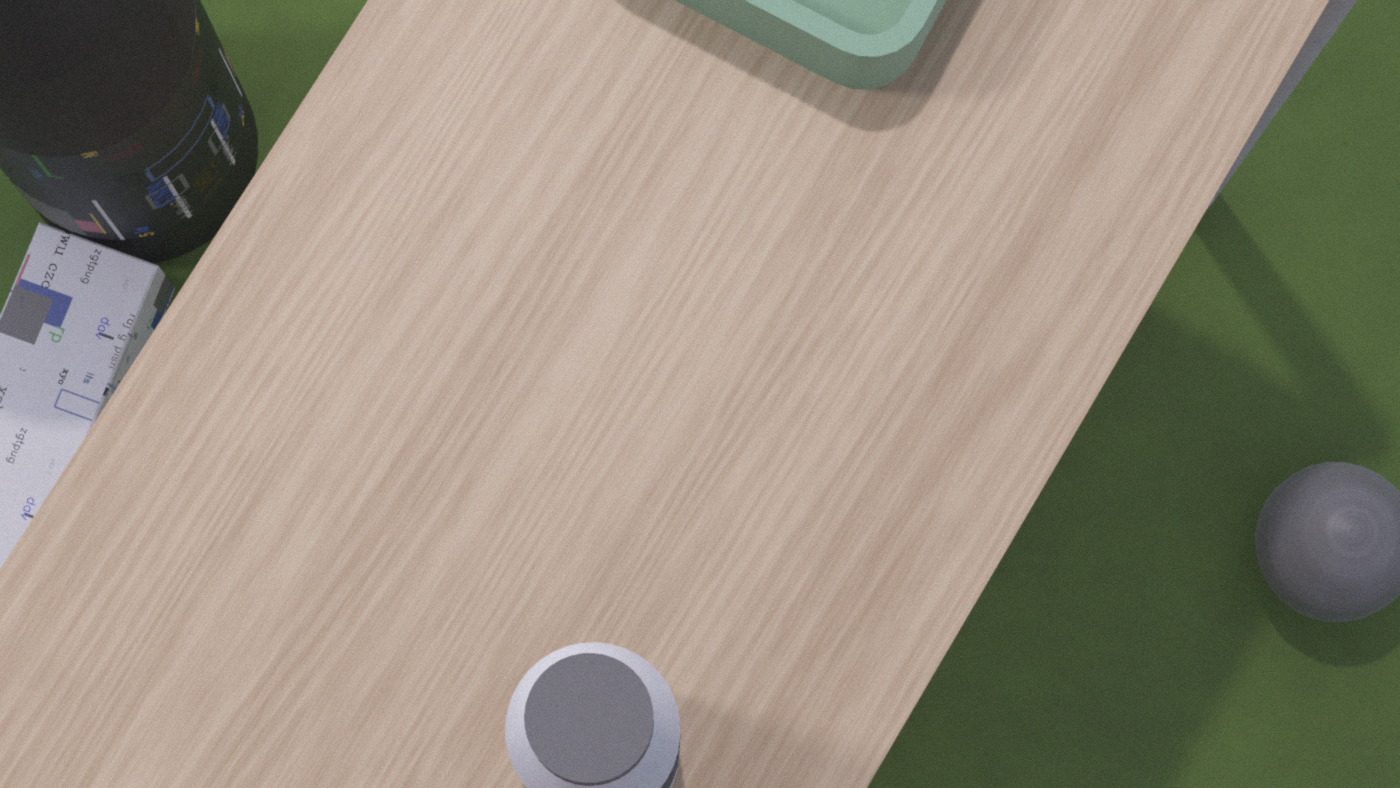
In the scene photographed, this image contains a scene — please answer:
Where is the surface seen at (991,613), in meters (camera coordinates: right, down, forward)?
(0.105, 0.079, 1.123)

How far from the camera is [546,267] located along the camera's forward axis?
0.861 metres

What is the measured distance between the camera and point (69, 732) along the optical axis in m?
0.837

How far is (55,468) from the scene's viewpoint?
1090 mm

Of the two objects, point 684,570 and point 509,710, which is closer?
point 509,710

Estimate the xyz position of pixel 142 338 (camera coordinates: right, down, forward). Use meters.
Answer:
(-0.201, -0.020, 1.119)

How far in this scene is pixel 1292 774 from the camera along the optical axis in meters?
1.114

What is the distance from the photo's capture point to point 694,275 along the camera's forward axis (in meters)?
0.861

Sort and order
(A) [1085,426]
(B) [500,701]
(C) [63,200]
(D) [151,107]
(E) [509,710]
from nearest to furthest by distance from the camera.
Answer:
(E) [509,710]
(B) [500,701]
(D) [151,107]
(C) [63,200]
(A) [1085,426]

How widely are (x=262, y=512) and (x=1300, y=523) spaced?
401 mm

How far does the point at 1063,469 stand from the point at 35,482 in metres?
0.368

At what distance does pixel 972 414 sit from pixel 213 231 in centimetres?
38.7

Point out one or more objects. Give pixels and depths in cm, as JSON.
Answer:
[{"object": "bottle", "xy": [593, 721], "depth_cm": 71.8}]

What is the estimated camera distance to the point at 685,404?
2.804 ft

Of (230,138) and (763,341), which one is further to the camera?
(230,138)

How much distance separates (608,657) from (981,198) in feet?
0.692

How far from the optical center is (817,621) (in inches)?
33.23

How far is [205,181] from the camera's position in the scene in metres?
1.087
